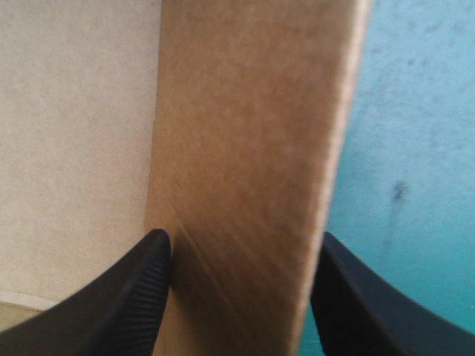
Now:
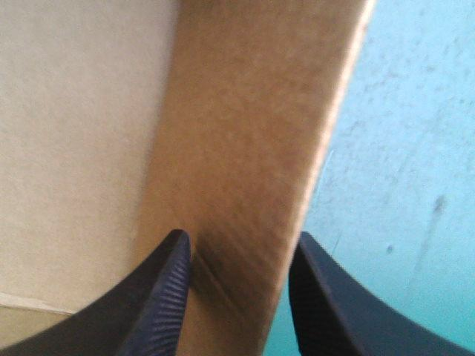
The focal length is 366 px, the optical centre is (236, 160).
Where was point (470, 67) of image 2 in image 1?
[417, 16]
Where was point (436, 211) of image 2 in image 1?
[396, 200]
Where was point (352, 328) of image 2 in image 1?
on the gripper
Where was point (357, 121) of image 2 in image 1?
hidden
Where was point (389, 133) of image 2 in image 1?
hidden
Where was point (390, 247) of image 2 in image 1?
hidden
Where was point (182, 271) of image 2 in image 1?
on the gripper
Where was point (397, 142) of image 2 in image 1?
hidden
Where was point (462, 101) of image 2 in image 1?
[411, 61]
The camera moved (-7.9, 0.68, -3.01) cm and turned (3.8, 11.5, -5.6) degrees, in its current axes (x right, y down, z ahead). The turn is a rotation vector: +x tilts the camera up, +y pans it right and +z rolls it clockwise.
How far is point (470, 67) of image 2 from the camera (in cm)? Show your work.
Same point in image 1: (417, 16)
Lens distortion: small
Without the rotation = (417, 16) rotated by (-3.8, -11.5, 5.6) degrees = (341, 66)
Parallax in x = 341 − 470 = -129 px
Pixels from centre = 341 − 236 = 105 px
Depth = (focal length × move right − pixels from centre × move ahead) / parallax = (366 × (-7.9) − 105 × (-3.01)) / (-129) = (-2891.4 − (-316.05)) / (-129) = -2575.35 / (-129) = 20.0 cm
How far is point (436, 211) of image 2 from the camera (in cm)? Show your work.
Same point in image 1: (396, 200)
Lens distortion: small
Without the rotation = (396, 200) rotated by (-3.8, -11.5, 5.6) degrees = (310, 233)
Parallax in x = 310 − 436 = -126 px
Pixels from centre = 310 − 236 = 74 px
Depth = (focal length × move right − pixels from centre × move ahead) / parallax = (366 × (-7.9) − 74 × (-3.01)) / (-126) = (-2891.4 − (-222.74)) / (-126) = -2668.66 / (-126) = 21.2 cm
